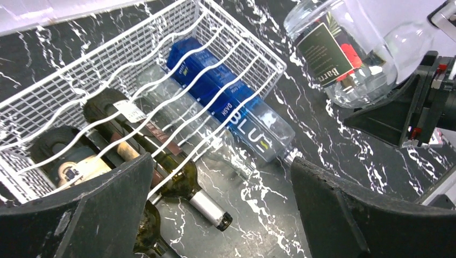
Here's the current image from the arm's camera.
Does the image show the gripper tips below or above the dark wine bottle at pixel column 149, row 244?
above

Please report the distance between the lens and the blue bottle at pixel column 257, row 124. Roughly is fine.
approximately 41 cm

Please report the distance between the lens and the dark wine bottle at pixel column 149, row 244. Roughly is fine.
approximately 32 cm

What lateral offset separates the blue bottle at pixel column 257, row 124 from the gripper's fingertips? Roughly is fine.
right by 6 cm

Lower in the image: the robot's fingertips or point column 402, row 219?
point column 402, row 219

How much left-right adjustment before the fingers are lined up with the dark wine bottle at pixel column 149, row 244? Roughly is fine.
left by 10 cm

